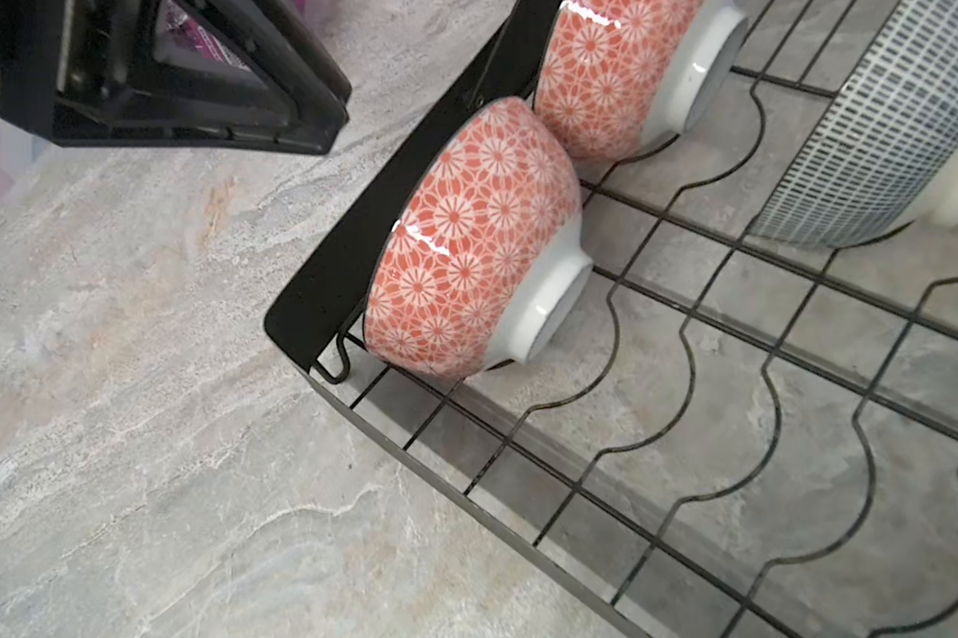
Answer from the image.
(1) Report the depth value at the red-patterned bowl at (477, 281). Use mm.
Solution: 225 millimeters
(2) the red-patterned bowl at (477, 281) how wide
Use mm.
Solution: 74 millimeters
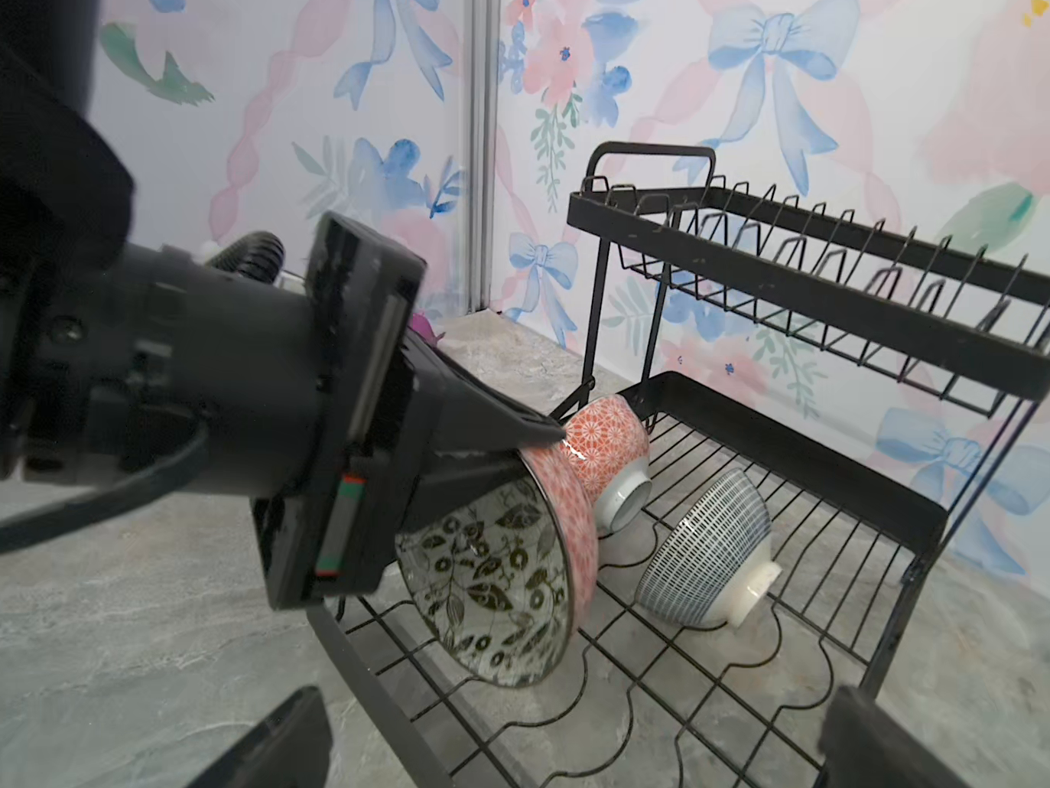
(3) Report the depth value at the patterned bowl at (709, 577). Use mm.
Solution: 315 millimeters
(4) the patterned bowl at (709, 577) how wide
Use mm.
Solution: 93 millimeters
